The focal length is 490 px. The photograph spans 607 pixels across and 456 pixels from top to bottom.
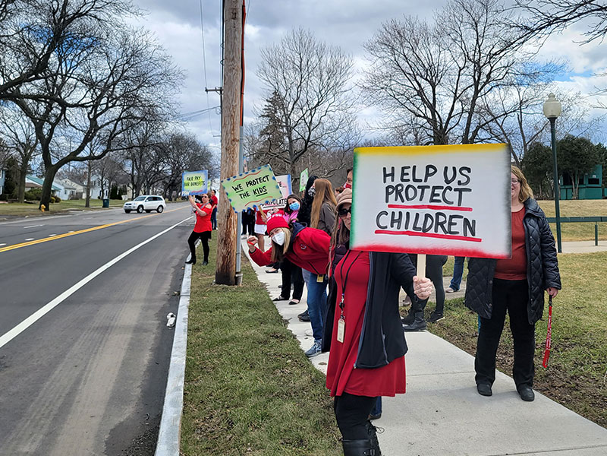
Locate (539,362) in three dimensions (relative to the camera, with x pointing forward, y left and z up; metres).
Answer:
(5.17, -2.48, -1.42)

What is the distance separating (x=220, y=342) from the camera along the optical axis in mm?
5699

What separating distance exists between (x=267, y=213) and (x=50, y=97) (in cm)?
2922

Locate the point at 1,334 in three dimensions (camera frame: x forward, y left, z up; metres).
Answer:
(6.12, 3.76, -1.33)

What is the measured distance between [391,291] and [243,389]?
2034 millimetres

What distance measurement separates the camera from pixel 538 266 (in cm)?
406

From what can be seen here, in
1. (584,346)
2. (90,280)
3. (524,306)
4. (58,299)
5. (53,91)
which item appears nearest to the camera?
(524,306)

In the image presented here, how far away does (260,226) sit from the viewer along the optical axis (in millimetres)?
7004

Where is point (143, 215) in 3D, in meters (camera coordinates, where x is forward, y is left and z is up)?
(42.53, 13.81, 1.08)

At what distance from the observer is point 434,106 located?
32.2 m

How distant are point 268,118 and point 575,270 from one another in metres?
25.7

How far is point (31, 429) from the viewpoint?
382 cm

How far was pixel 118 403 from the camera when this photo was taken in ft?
14.3

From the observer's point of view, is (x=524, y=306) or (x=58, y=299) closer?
(x=524, y=306)

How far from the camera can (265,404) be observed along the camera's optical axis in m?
4.02

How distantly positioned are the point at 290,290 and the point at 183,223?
2376cm

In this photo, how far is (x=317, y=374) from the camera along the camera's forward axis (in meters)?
4.69

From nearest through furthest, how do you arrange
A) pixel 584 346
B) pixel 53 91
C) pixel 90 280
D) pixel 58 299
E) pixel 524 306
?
pixel 524 306 < pixel 584 346 < pixel 58 299 < pixel 90 280 < pixel 53 91

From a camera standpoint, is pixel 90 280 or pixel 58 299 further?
pixel 90 280

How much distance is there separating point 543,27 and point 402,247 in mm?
3722

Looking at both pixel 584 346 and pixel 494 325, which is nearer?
pixel 494 325

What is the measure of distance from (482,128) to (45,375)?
30670 mm

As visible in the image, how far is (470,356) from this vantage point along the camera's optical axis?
17.6 feet
